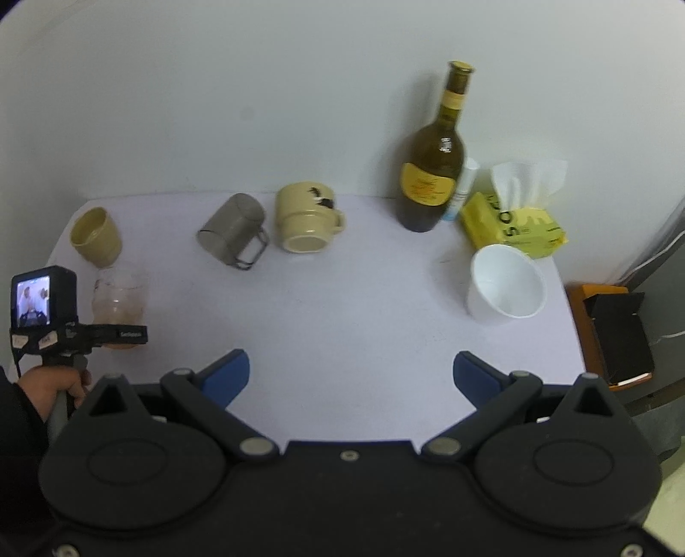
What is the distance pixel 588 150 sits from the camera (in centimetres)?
38.4

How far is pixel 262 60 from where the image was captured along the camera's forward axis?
320 millimetres

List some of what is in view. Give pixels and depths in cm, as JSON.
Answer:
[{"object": "tissue pack", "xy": [513, 223], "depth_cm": 42.3}, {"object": "white table", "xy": [342, 309], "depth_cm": 41.6}, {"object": "wine bottle", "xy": [433, 171], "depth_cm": 38.5}, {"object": "white paper cup", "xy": [507, 287], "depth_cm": 42.4}]

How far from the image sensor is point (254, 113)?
1.279 ft

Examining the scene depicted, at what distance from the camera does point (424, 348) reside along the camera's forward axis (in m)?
0.393

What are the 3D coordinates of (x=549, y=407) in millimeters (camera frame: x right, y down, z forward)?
(59, 37, 76)

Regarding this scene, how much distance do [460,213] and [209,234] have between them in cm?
39.0

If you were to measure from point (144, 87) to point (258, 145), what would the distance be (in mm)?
214

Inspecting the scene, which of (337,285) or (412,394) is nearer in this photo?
(412,394)

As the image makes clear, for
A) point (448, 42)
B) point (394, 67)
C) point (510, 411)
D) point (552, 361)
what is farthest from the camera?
point (552, 361)

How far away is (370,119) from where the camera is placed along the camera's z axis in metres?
0.405

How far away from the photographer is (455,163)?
1.238 feet

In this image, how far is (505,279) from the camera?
422 millimetres

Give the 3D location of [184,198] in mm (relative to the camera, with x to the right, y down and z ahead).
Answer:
(-309, -157, 509)

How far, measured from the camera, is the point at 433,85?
35.0cm

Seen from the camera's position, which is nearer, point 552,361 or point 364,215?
point 552,361

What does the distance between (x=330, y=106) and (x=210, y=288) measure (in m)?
0.306

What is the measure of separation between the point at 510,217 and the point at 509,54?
0.792 ft
